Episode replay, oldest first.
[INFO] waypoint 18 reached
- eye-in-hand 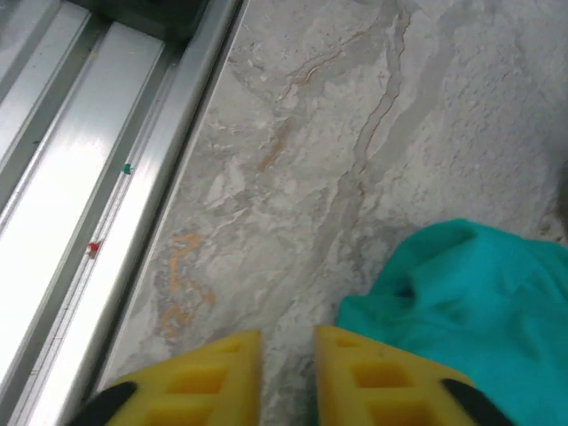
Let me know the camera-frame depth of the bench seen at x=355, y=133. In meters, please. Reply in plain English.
0.160 m, roughly.
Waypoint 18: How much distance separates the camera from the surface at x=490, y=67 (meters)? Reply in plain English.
It's about 0.201 m away.
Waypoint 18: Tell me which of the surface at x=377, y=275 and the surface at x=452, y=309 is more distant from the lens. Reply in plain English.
The farther one is the surface at x=377, y=275.
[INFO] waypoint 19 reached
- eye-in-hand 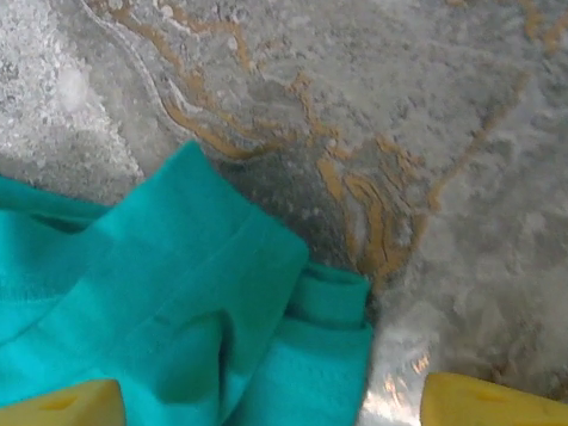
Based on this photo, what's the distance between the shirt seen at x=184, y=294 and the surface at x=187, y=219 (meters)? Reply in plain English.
Around 0.016 m.
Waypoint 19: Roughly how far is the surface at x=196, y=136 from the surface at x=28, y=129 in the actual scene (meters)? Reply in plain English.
approx 0.063 m
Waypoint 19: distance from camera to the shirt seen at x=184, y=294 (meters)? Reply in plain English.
About 0.097 m.
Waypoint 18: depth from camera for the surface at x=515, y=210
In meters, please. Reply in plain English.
About 0.177 m from the camera.
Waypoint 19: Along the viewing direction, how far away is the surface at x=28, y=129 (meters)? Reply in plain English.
About 0.141 m from the camera.
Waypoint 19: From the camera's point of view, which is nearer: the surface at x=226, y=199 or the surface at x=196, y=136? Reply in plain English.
Pretty sure it's the surface at x=226, y=199.
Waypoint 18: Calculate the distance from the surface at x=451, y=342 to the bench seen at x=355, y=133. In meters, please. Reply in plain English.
I'd say 0.096 m.
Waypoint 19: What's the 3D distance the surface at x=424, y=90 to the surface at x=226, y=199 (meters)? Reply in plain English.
That's roughly 0.044 m.
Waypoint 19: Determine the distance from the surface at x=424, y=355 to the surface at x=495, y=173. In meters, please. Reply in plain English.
About 0.040 m, straight-line.
